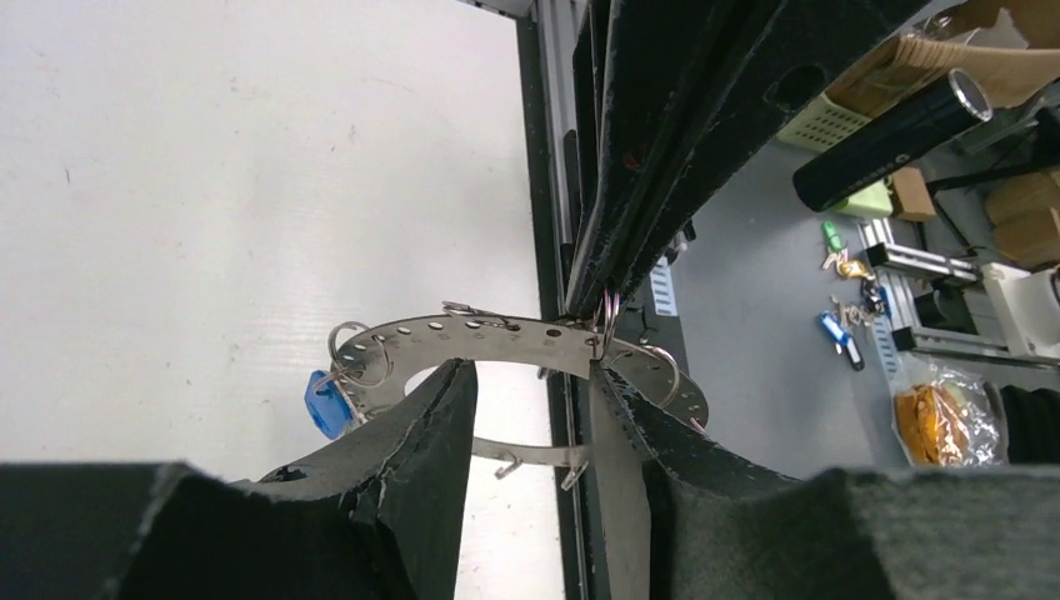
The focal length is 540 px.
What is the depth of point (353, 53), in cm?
49.5
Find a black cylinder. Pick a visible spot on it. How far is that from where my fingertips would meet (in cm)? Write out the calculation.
Where the fingertips would meet: at (531, 372), depth ≈ 14.9 cm
Black cylinder: at (948, 106), depth ≈ 59.1 cm
Forward = object depth - fingertip depth = 59.1 - 14.9 = 44.2 cm
Right of the fingertips ≈ 45.5 cm
Down from the fingertips ≈ -23.7 cm
Straight-line distance = √(forward² + right² + down²) = √(44.2² + 45.5² + (-23.7)²) = 67.7 cm
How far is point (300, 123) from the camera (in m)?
0.445
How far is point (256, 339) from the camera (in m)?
0.372
